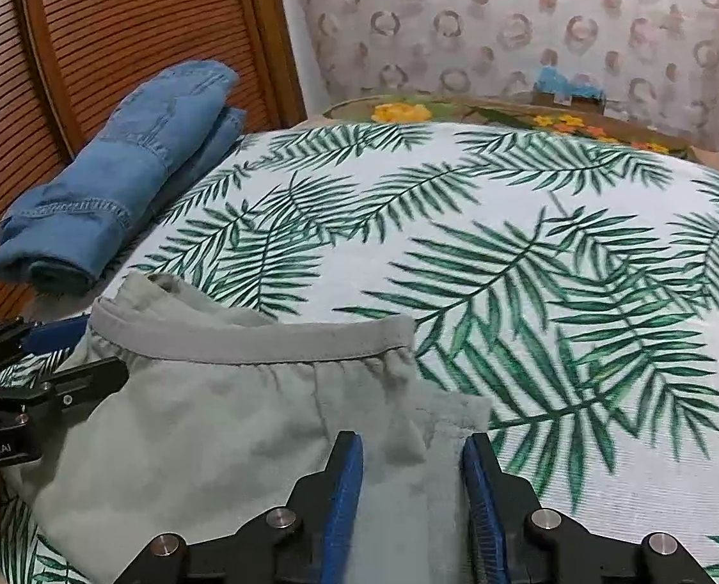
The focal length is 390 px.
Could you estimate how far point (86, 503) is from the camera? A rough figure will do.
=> 5 inches
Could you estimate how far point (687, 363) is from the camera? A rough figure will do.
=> 5 inches
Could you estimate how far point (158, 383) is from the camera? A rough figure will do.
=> 6 inches
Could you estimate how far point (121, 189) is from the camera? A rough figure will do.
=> 11 inches
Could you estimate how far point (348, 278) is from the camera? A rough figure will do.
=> 8 inches
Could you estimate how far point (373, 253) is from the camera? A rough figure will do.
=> 9 inches
